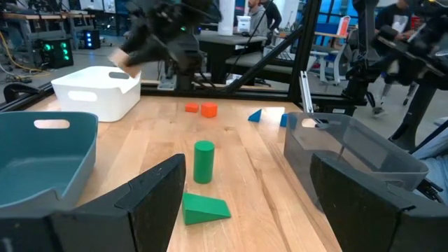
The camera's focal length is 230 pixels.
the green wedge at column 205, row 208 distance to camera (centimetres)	28
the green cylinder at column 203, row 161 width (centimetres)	3
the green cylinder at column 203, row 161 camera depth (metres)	0.33
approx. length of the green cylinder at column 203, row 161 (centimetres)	7
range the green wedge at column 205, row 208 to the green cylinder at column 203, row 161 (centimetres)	7
